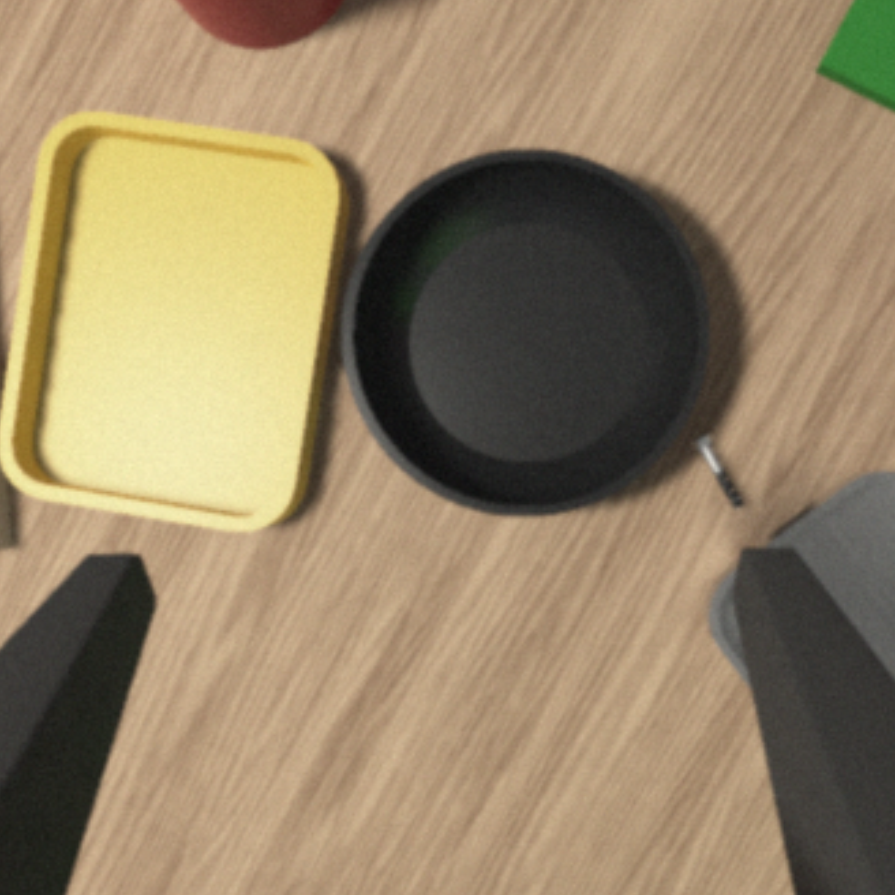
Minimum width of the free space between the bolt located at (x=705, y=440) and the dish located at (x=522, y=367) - 14 mm
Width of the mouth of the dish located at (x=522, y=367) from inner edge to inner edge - 121 mm
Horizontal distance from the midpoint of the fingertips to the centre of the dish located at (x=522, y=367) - 57 mm
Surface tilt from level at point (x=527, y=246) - 0°
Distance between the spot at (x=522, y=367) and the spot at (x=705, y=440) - 74 mm
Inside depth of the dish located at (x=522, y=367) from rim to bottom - 30 mm
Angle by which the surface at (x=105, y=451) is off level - 0°
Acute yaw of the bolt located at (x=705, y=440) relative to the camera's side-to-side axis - 61°
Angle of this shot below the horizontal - 83°
